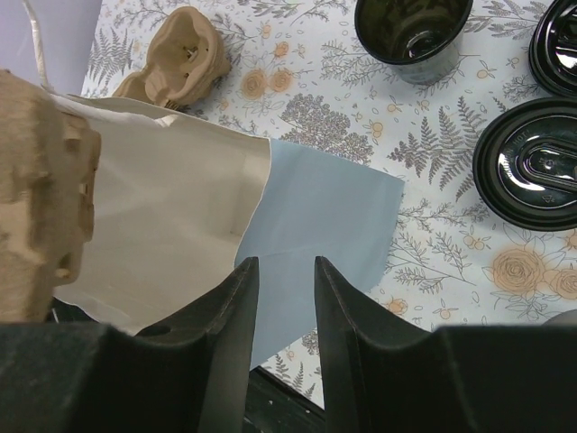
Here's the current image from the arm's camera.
Operator: Suppose the black lid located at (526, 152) and the black coffee cup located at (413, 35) swapped spots. In the image, which side of the black coffee cup would the black lid then be on: left or right?
a: right
b: left
Robot: b
Operator: Does moving the black coffee cup to the image centre require decreasing its x-coordinate?
a: yes
b: no
Robot: a
Operator: Which side edge, right or left, could the black lid reach only after the longer sideways trip?
a: right
b: left
Robot: b
Operator: Stretching a string straight from the camera to each, which of the black lid or the black coffee cup needs less string?
a: the black lid
b: the black coffee cup
Robot: a
Operator: Reading the picture as a north-up map, is the black lid further north than the black coffee cup?
a: yes
b: no
Robot: b
Operator: After a quarter turn clockwise of the image, which of the black coffee cup or the black lid lies closer to the left edge?
a: the black coffee cup
b: the black lid
Robot: b
